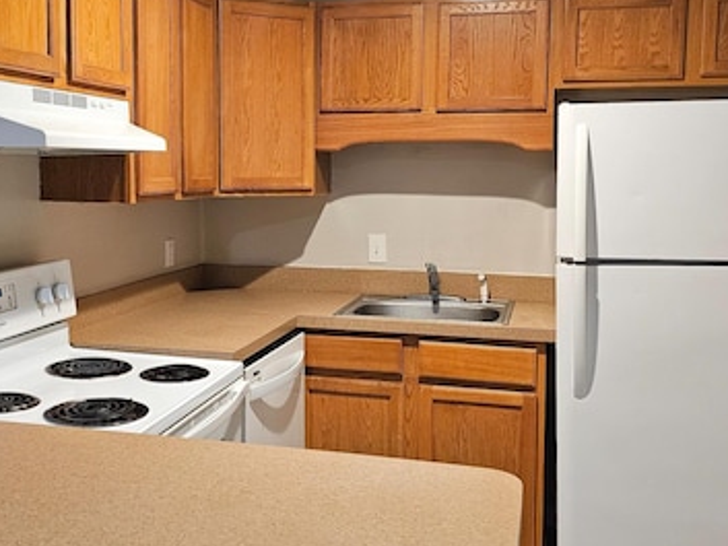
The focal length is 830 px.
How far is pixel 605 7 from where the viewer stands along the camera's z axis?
115 inches

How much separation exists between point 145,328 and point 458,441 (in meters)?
1.16

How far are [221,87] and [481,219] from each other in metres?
1.18

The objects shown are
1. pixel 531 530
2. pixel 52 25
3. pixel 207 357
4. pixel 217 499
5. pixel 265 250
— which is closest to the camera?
pixel 217 499

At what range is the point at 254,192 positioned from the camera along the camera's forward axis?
10.4ft

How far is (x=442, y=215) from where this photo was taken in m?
3.47

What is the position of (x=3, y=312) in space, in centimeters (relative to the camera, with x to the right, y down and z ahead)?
(-99, 11, 223)

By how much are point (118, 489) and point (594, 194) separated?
172cm

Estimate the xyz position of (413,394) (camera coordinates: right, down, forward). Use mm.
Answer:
(172, 428, 2991)

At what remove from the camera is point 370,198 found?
3.53 meters

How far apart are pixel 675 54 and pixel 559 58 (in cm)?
39

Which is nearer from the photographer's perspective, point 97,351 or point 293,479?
point 293,479

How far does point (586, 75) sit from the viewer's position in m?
2.97

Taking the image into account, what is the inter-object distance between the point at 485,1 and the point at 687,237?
113 centimetres

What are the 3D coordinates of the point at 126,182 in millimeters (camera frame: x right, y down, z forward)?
(-698, -267, 2385)

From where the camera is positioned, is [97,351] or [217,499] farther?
[97,351]

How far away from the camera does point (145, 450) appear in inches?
64.1

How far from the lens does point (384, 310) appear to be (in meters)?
3.44

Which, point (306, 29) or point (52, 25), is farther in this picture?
point (306, 29)

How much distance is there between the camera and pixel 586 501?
8.89 feet

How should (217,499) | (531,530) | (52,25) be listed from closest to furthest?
(217,499), (52,25), (531,530)

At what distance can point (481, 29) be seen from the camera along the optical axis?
9.91ft

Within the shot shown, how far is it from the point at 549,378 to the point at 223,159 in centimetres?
142
